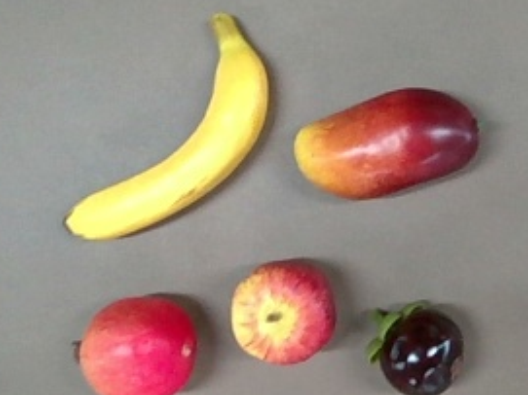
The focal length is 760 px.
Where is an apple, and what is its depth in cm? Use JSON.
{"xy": [281, 304], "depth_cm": 49.4}
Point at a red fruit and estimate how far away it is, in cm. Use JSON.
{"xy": [398, 139], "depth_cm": 47.8}
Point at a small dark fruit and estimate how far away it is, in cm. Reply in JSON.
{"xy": [415, 347], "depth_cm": 50.1}
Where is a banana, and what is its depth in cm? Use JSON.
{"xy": [125, 207], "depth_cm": 52.8}
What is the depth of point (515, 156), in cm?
52.7
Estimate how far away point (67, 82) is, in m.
0.558
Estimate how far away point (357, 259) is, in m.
0.549
